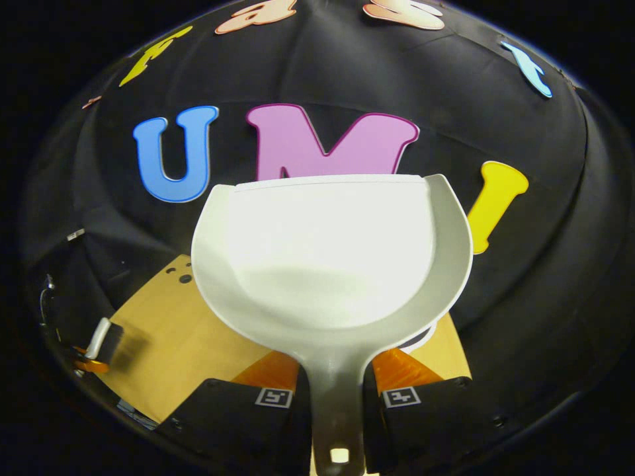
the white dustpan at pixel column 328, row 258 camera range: 0.159 m
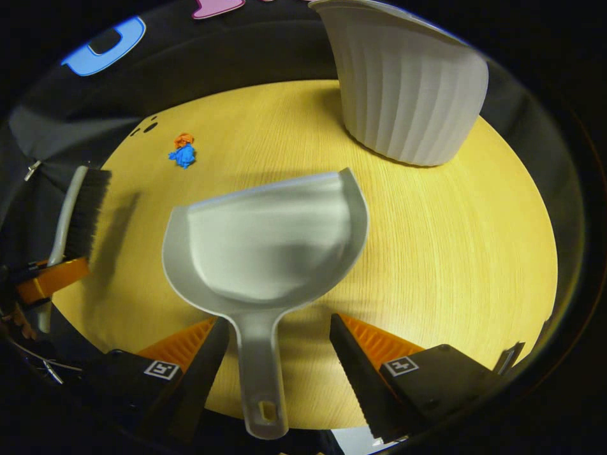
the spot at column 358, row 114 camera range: 0.204 m
